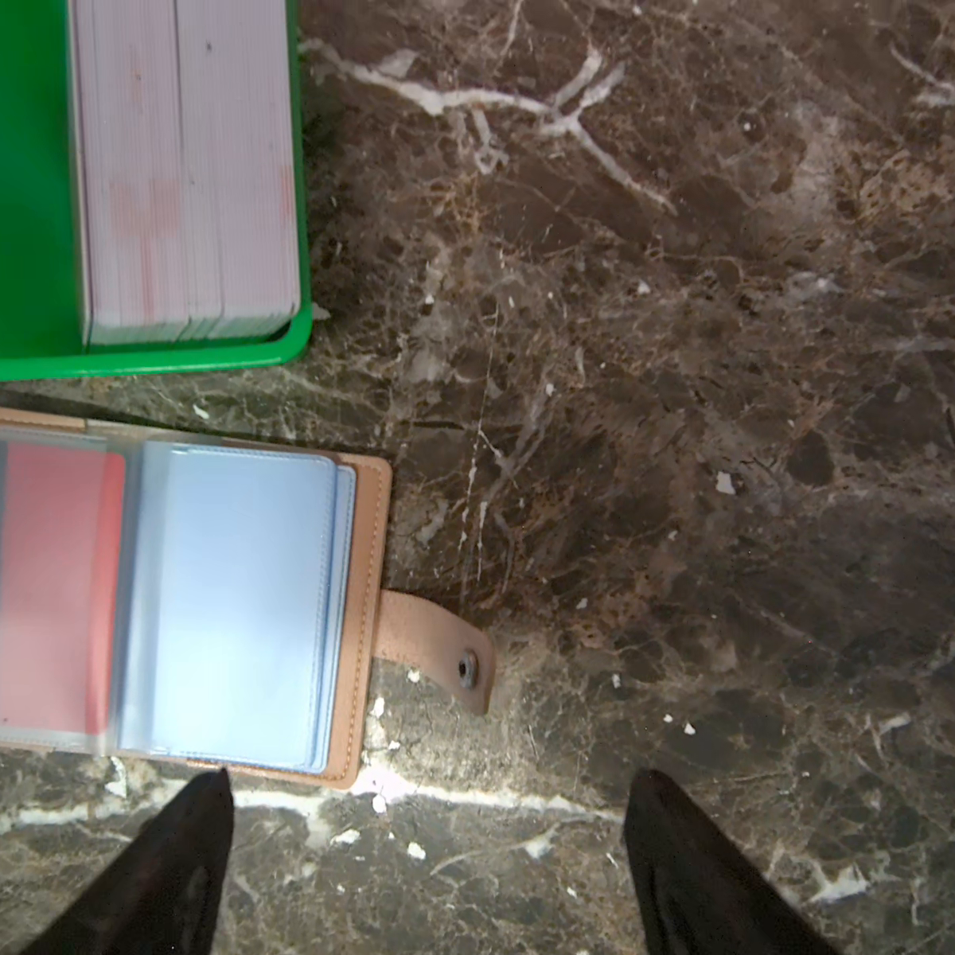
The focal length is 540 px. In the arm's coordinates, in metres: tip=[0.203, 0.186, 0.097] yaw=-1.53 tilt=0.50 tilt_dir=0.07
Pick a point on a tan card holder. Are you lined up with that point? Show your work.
Tan card holder: at (396, 628)
Where the gripper would land: (430, 664)
Error right in the image ≈ -0.012 m
Error up in the image ≈ 0.011 m
Image right, in the arm's axes = (cos(yaw), sin(yaw)) = (cos(-1.53), sin(-1.53)) = (0.041, -0.999)
Image up, in the arm's axes = (-sin(yaw), cos(yaw)) = (0.999, 0.041)
Move = error right × image right + error up × image up = -0.012 × (0.041, -0.999) + 0.011 × (0.999, 0.041) = (0.010, 0.012) m
Target = tip + move = (0.203, 0.186) + (0.010, 0.012) = (0.213, 0.198) m
Length of the move = √(0.010² + 0.012²) = 0.016 m
Lined up (within 0.02 m)? 0.016 < 0.02, so yes
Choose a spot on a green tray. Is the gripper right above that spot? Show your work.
Green tray: at (4, 37)
Where the gripper would land: (430, 664)
Error right in the image ≈ -0.122 m
Error up in the image ≈ 0.172 m
Image right, in the arm's axes = (cos(yaw), sin(yaw)) = (cos(-1.53), sin(-1.53)) = (0.041, -0.999)
Image up, in the arm's axes = (-sin(yaw), cos(yaw)) = (0.999, 0.041)
Move = error right × image right + error up × image up = -0.122 × (0.041, -0.999) + 0.172 × (0.999, 0.041) = (0.167, 0.129) m
Target = tip + move = (0.203, 0.186) + (0.167, 0.129) = (0.370, 0.315) m
Length of the move = √(0.167² + 0.129²) = 0.211 m
Lined up (within 0.02 m)? 0.211 ≥ 0.02, so no
